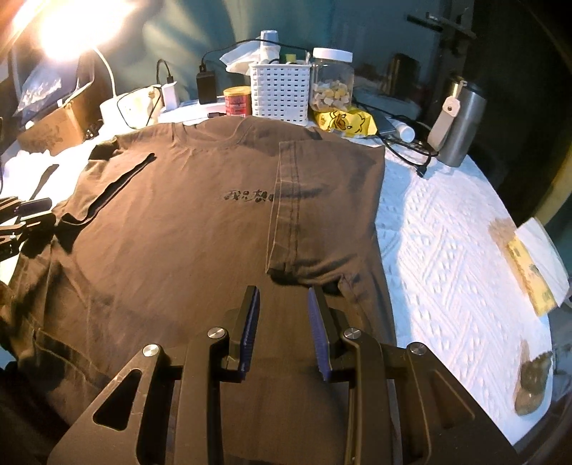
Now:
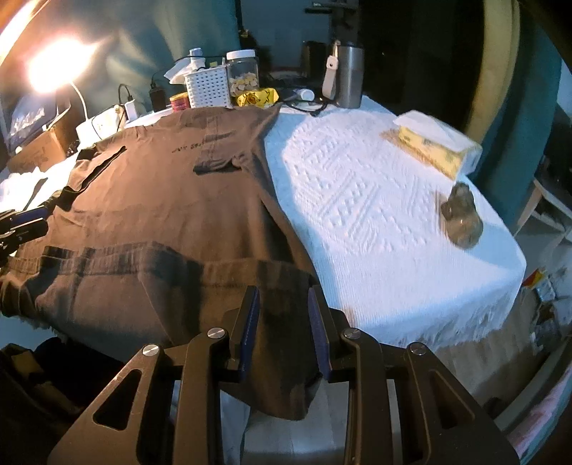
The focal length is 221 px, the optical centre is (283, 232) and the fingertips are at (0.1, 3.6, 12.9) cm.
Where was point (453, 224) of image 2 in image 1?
[524, 395]
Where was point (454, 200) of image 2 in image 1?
[536, 370]
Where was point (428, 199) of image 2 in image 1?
[517, 353]
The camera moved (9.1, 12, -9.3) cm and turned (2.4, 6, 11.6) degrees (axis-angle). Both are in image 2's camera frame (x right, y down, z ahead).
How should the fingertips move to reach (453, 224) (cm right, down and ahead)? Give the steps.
Match in image 1: (524, 395)
Lens distortion: too large to triangulate
Estimated depth ≈ 16.8 cm
Right of the camera ≈ 16.4 cm
Down from the camera ≈ -0.8 cm
From the fingertips = (right, down, depth) - fingertips = (16.4, -0.8, 16.8) - (0.1, 3.6, 12.9) = (16.3, -4.4, 3.9) cm
Between the fingers? no
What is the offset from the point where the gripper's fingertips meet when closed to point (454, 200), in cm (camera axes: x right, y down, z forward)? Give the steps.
Match in image 1: (536, 370)
Lens distortion: too large to triangulate
Estimated depth ≈ 17.4 cm
Right of the camera ≈ 17.4 cm
Down from the camera ≈ -3.2 cm
From the fingertips = (right, down, depth) - fingertips = (17.4, -3.2, 17.4) - (0.1, 3.6, 12.9) = (17.3, -6.8, 4.5) cm
Between the fingers? no
